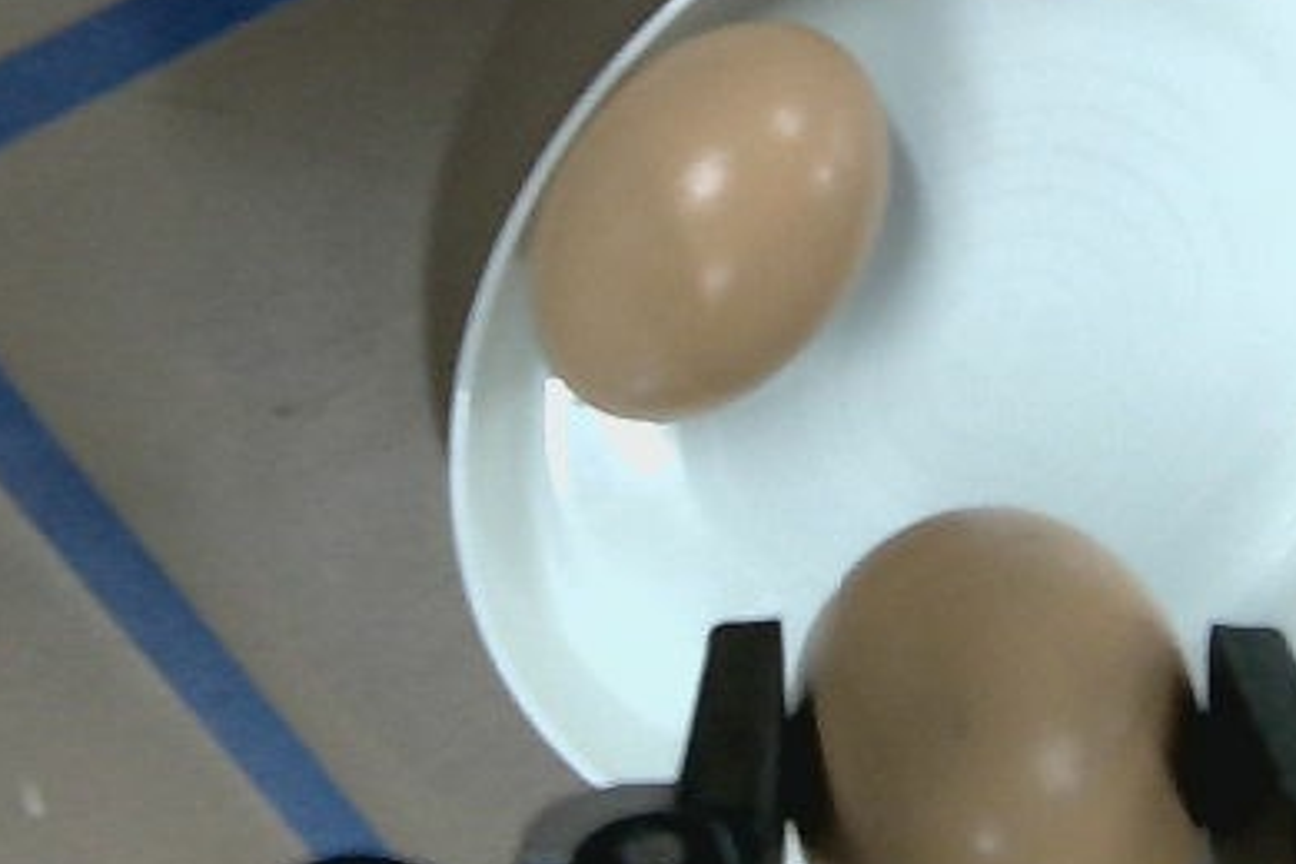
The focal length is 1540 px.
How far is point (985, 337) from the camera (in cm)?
25.0
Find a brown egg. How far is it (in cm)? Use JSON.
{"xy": [1001, 845], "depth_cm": 13.2}
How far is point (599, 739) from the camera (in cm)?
24.3
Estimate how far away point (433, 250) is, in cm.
21.8
